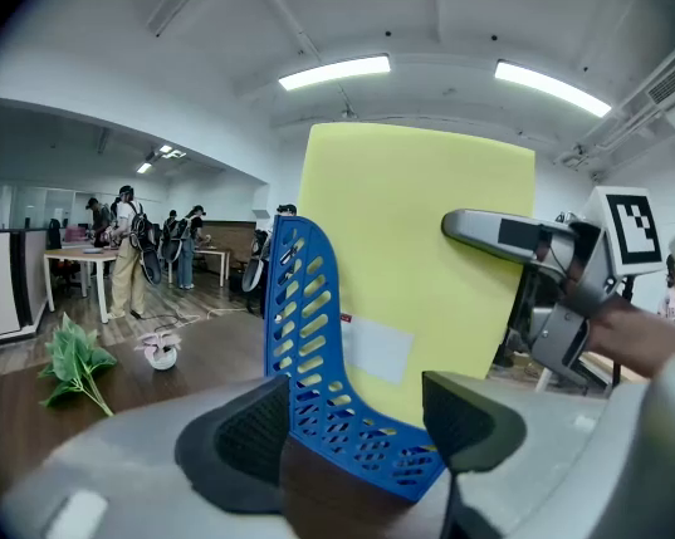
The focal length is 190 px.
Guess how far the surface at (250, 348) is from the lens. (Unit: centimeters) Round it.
45
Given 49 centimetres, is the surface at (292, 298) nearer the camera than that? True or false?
True.
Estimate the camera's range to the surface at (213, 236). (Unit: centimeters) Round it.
418
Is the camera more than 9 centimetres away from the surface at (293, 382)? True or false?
True.
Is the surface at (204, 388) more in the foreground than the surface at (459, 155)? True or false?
False.
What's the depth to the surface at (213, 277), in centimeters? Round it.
406
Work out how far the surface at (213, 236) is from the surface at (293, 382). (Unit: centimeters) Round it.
504
